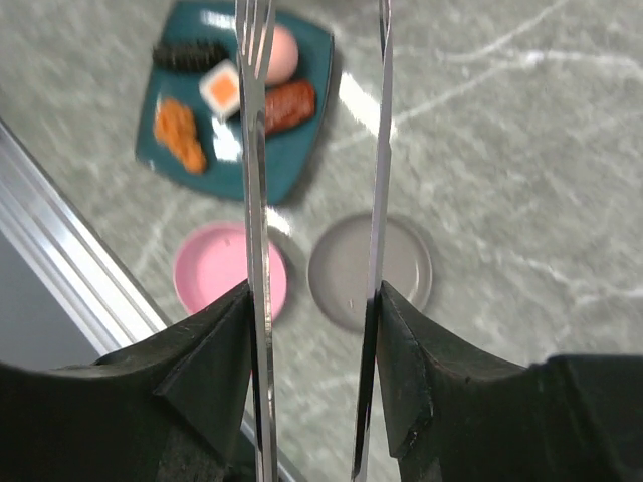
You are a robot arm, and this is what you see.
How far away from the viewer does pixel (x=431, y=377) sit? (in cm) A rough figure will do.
That's 7 cm.
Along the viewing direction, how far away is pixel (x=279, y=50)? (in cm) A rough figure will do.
Close to 34 cm.
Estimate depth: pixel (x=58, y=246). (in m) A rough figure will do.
I'd estimate 0.45 m.
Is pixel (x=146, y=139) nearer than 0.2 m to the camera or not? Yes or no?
no
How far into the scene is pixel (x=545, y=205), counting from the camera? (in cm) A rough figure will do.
The depth is 35 cm.
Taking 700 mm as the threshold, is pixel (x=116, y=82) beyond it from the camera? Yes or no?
no
